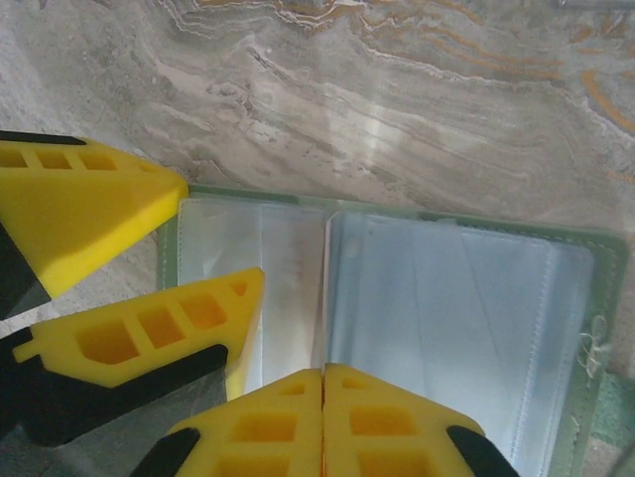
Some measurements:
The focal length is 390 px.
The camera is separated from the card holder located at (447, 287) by 12.5 cm.
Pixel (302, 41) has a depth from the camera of 13.7 cm.
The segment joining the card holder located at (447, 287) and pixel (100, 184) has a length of 11.6 cm.
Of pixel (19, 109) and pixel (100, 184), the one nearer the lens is pixel (100, 184).
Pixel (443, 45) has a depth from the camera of 12.2 cm.
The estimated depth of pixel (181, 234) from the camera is 15.9 cm.
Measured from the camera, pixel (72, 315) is 8.1 cm away.
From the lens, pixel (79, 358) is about 7.5 cm away.
